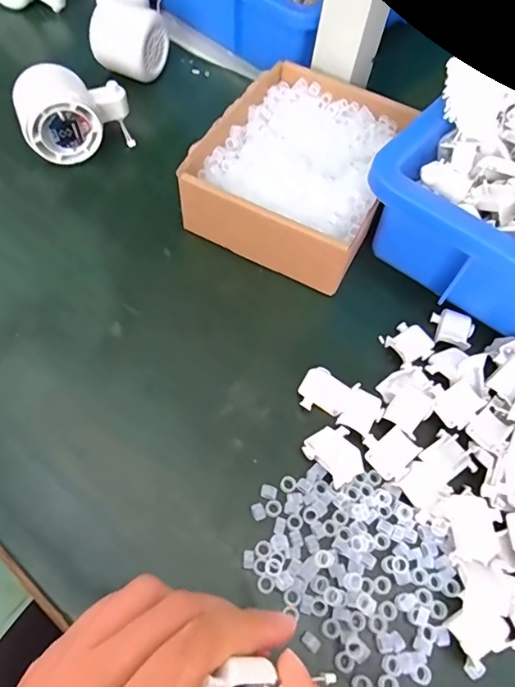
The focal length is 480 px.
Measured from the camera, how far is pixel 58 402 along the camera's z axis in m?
0.289

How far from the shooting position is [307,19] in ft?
1.323

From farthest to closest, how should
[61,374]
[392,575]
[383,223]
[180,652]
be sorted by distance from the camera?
[383,223] → [61,374] → [392,575] → [180,652]

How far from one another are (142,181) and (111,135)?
0.044 metres

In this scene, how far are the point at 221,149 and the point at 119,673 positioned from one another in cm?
33.1

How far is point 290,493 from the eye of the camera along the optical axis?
0.898ft

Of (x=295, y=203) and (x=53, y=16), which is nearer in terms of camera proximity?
(x=295, y=203)

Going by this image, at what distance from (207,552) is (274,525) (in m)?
0.039

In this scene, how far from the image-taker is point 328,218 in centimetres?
33.8

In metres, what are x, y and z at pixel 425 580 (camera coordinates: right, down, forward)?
(0.090, 0.127, 0.258)

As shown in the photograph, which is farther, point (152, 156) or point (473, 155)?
point (152, 156)

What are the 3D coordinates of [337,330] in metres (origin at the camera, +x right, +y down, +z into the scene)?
(0.056, -0.009, 0.338)

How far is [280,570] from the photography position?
251mm

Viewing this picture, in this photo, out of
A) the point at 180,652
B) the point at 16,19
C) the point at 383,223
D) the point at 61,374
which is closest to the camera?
the point at 180,652

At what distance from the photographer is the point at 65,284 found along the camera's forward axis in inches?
13.45

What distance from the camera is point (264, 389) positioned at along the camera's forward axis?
0.308 meters

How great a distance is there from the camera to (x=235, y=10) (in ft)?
1.457

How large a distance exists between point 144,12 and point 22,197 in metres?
0.192

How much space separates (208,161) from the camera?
35.5 cm

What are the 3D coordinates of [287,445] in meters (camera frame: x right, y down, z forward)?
(0.018, 0.061, 0.288)

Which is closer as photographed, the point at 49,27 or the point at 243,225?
the point at 243,225

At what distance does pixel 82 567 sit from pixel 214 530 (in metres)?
0.069

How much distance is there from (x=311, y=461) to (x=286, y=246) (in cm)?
15.4
